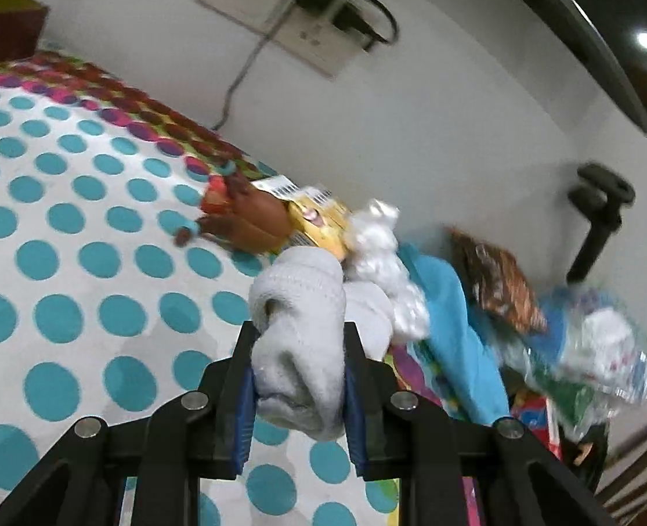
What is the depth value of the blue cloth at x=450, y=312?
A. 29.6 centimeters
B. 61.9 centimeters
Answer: A
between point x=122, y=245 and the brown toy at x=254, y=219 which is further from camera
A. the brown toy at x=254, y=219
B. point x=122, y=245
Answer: A
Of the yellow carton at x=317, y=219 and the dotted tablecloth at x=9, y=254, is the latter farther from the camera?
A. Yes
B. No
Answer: B
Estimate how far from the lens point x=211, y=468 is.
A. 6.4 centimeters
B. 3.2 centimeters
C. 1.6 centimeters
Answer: A
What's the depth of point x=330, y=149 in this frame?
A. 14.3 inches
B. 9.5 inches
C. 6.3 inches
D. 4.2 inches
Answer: A
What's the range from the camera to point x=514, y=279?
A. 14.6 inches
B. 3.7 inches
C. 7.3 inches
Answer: A
